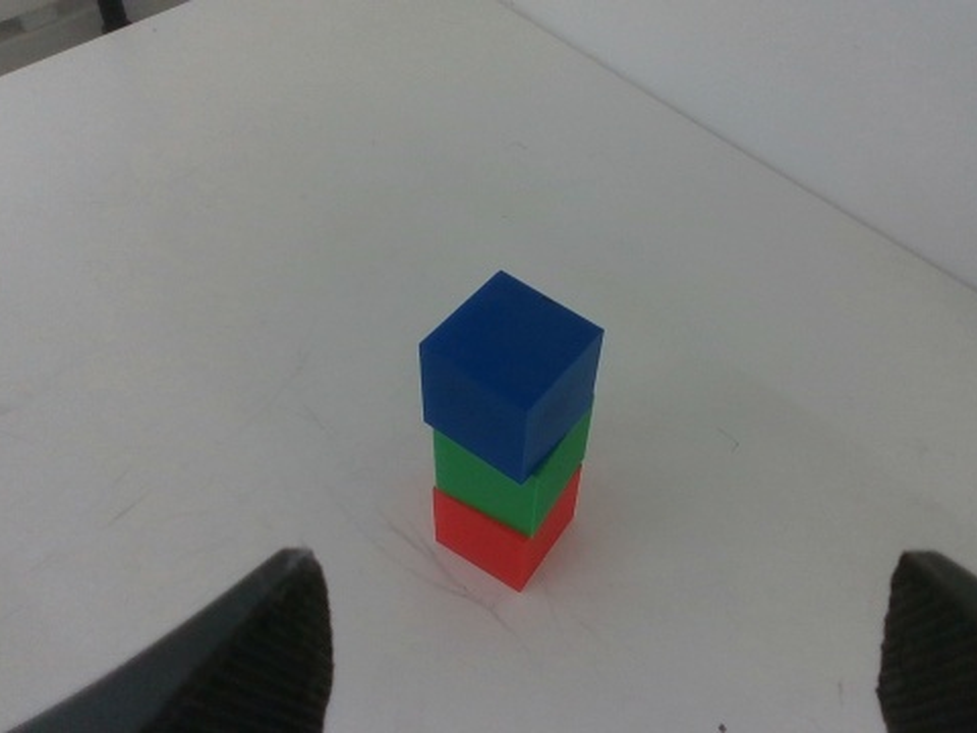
> Does the blue cube at (507, 371) lie on the left-hand or right-hand side of the gripper?
Left, as far as I can tell.
> Would a 35 centimetres advance of the TCP along its approach vector fall short of the blue cube at (507, 371)? Write 1 for yes and 0 for no.
0
